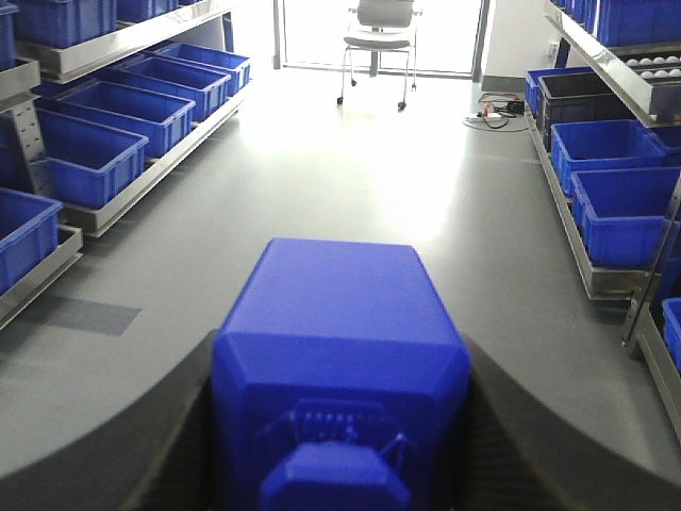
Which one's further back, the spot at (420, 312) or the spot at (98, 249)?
The spot at (98, 249).
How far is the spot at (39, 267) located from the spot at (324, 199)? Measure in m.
Roughly 1.22 m.
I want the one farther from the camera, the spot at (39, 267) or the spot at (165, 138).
The spot at (165, 138).
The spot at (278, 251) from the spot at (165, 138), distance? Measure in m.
Roughly 2.27 m.
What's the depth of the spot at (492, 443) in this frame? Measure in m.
Roughly 0.08 m.
